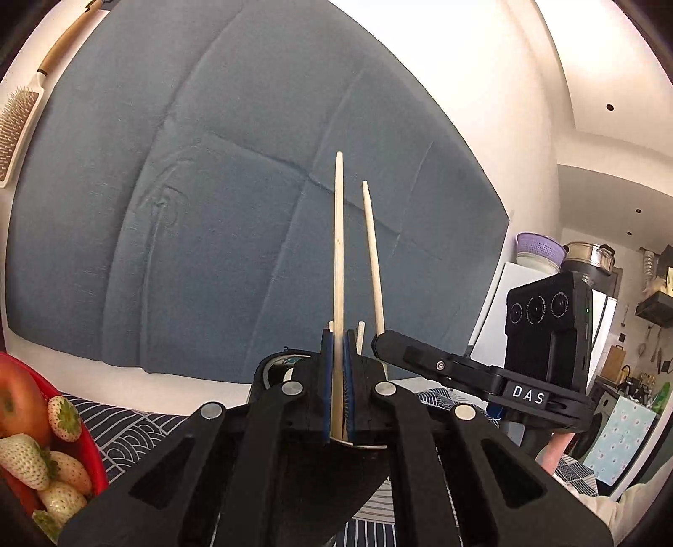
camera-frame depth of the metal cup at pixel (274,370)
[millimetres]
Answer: 151 millimetres
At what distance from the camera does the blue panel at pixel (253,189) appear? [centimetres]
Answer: 27.9 centimetres
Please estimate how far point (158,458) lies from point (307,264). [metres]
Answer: 0.314 metres
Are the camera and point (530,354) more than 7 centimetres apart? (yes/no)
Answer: yes
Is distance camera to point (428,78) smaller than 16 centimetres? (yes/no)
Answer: no
